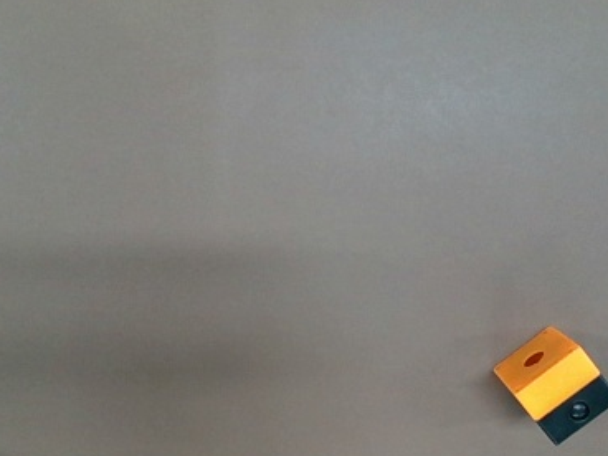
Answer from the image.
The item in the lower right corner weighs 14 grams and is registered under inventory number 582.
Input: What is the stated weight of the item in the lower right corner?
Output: 14 grams
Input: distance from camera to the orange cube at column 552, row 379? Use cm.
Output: 55.7 centimetres or so.
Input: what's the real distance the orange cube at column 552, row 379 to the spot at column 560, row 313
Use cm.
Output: Straight line: 8.8 centimetres.
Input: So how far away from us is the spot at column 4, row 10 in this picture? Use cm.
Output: Maybe 59.8 centimetres.
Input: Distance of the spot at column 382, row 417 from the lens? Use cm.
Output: The depth is 63.6 centimetres.
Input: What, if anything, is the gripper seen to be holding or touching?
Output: No object can be seen being held or touched by a gripper in this photo.
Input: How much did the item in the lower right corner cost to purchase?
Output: The purchase price of the item cannot be determined from the photo.
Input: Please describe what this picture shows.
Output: The picture shows a largely empty, plain grey surface with soft shadows on the left and a small orange and black block-like item in the lower right corner.
